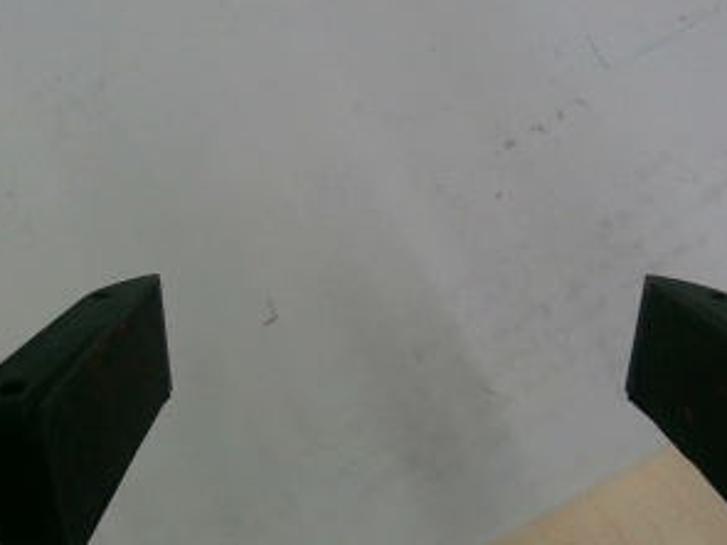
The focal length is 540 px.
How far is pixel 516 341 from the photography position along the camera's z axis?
0.188 meters

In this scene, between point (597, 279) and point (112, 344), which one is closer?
point (112, 344)

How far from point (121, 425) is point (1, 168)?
174 mm

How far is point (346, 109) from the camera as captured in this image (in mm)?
197

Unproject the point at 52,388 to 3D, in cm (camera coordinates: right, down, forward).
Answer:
(-3.6, 1.3, 6.1)

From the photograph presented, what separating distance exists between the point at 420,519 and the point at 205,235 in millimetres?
126

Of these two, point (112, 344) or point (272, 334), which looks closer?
point (112, 344)

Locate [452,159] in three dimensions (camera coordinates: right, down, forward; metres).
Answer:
(0.032, -0.041, 0.194)

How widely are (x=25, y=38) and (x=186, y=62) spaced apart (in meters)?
0.067

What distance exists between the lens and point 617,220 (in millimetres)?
189

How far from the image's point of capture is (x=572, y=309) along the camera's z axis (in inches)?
7.38

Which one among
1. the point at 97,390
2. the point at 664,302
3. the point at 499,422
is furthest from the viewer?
the point at 499,422

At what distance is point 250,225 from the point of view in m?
0.195

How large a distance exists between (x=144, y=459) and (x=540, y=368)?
144 mm

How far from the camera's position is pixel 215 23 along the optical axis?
20.2 centimetres

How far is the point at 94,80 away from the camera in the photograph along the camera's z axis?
20.3cm

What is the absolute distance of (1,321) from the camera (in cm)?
19.7

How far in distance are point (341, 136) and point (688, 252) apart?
0.128 metres

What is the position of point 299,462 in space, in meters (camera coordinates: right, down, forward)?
(-0.023, 0.067, 0.188)

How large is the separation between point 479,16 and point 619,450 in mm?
161

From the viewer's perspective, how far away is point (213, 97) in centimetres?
20.0

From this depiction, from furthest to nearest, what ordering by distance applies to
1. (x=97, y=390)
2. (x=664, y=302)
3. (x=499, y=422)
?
(x=499, y=422) → (x=664, y=302) → (x=97, y=390)
